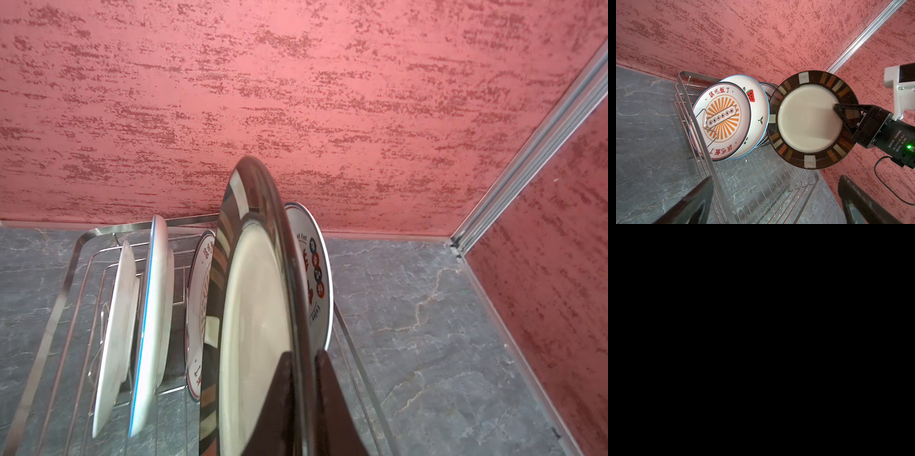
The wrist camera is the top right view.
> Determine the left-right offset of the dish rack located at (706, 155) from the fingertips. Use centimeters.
Probably 12.0 cm to the left.
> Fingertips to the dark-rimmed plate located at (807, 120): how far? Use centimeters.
24.5 cm in a straight line.
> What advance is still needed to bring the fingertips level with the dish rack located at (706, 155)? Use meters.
Still 0.107 m.
